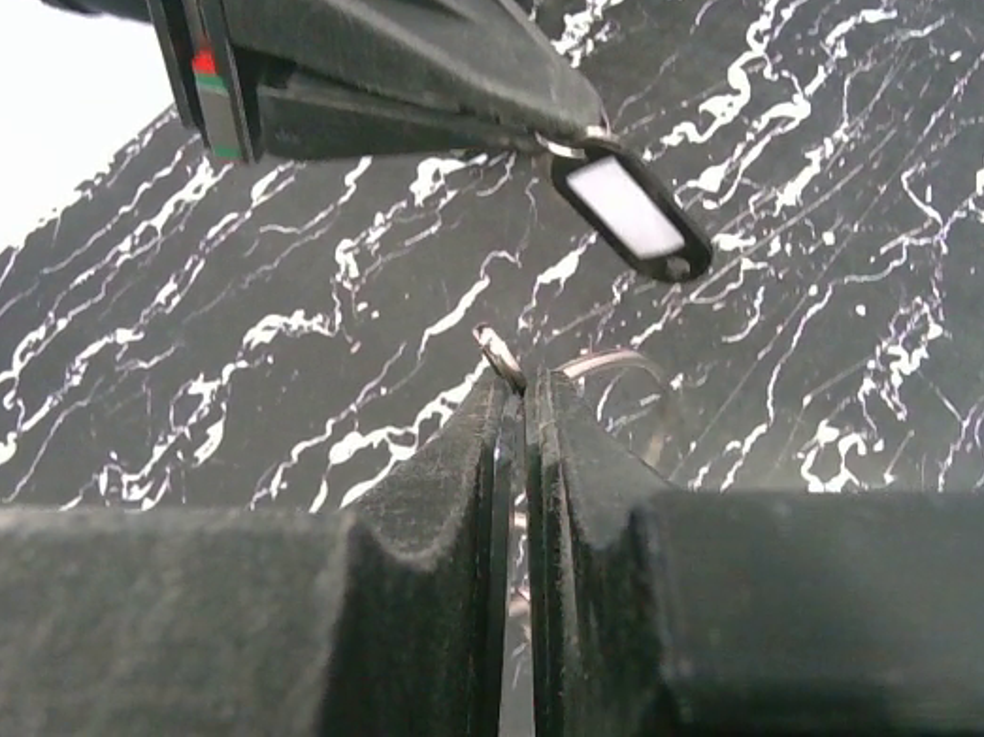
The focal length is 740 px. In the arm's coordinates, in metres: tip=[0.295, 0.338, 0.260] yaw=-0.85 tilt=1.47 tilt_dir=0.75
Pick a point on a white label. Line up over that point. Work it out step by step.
White label: at (611, 195)
Going straight down, the gripper lands at: (634, 604)
Offset right in the image ≈ 0.025 m, after correcting for the viewing angle (in raw pixels, the point is left of the landing spot)
Offset up in the image ≈ 0.042 m
Image right, in the arm's axes = (cos(yaw), sin(yaw)) = (cos(-0.85), sin(-0.85)) = (0.660, -0.751)
Image up, in the arm's axes = (-sin(yaw), cos(yaw)) = (0.751, 0.660)
Move = offset right × image right + offset up × image up = 0.025 × (0.660, -0.751) + 0.042 × (0.751, 0.660) = (0.048, 0.009) m
Target = tip + move = (0.295, 0.338) + (0.048, 0.009) = (0.343, 0.347) m
Distance to move = √(0.048² + 0.009²) = 0.049 m
Lined up before moving (within 0.02 m)? 0.049 ≥ 0.02, so no
